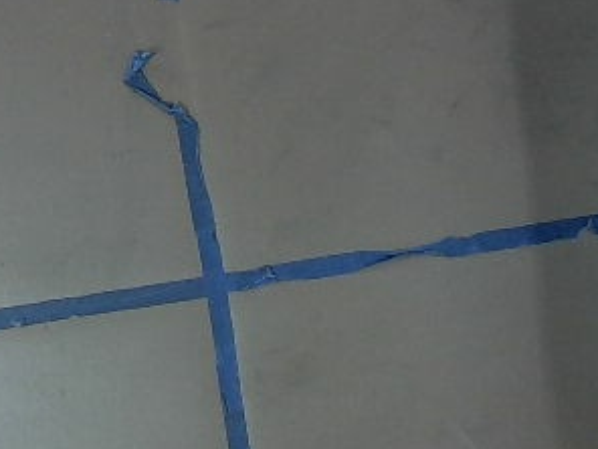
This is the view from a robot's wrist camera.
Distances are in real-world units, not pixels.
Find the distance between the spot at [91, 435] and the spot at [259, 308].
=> I'd say 10.3cm.
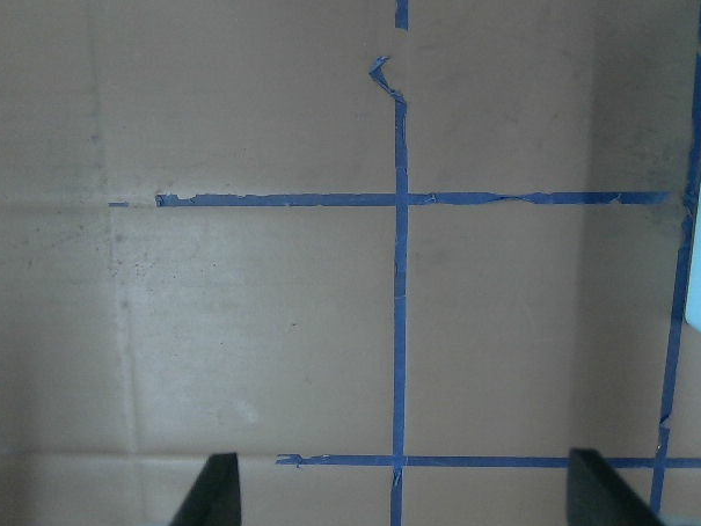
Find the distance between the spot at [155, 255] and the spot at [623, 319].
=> I'd say 41.0cm.
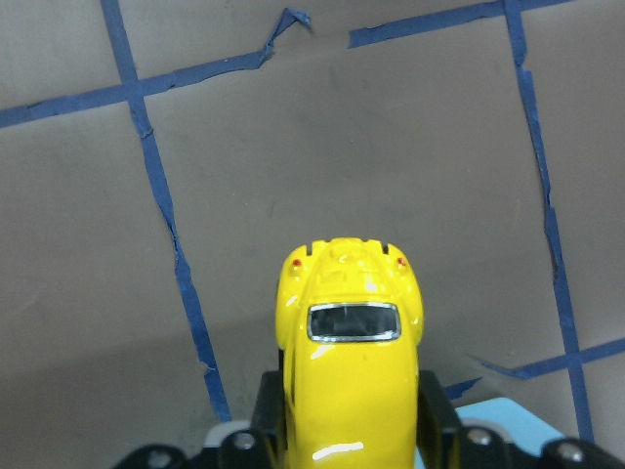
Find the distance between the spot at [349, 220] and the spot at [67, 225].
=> I'd say 17.5cm.
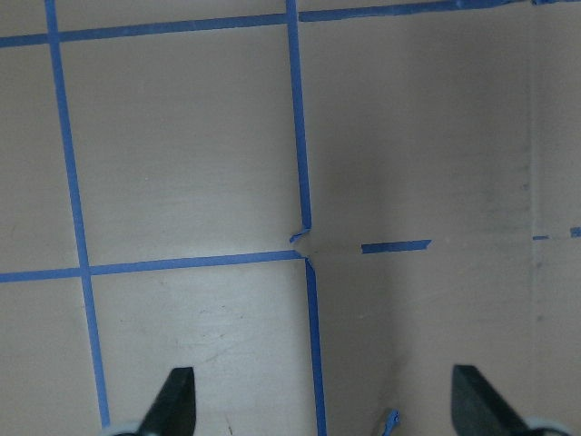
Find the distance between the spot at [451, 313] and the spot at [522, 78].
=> I'd say 25.7cm.
